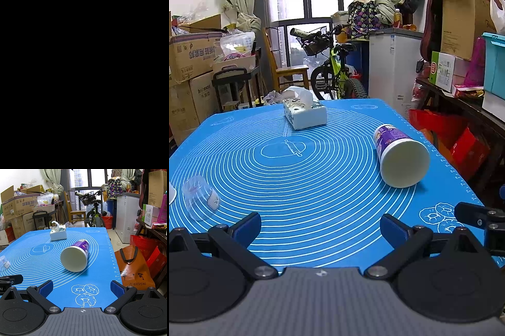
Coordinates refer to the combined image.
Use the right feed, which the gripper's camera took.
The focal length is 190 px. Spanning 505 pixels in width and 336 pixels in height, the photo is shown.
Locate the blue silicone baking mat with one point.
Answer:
(310, 180)

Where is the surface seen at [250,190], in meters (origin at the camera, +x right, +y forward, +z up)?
(-0.141, 0.294, -0.037)

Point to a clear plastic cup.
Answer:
(201,197)

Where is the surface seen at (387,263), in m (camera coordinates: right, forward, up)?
(0.020, 0.064, -0.036)

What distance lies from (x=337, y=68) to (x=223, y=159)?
1195 mm

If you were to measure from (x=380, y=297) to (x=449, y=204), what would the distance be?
274 millimetres

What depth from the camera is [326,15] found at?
2312mm

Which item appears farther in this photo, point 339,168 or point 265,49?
point 265,49

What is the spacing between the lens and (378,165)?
35.1 centimetres

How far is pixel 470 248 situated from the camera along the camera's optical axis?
71 mm

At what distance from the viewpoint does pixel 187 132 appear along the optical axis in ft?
2.50

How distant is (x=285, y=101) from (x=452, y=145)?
0.97 meters

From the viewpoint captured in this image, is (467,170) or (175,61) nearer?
(175,61)

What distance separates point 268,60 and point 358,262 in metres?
2.01

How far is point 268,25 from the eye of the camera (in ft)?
5.71

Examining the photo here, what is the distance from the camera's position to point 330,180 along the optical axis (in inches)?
12.34

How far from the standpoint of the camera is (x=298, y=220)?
0.25m

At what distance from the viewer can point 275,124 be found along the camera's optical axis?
0.51m

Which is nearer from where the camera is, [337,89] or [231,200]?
[231,200]

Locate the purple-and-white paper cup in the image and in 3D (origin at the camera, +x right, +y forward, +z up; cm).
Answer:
(400, 158), at (9.2, 27.0, 1.5)

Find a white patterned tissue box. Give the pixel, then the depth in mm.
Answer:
(305, 113), 454 mm
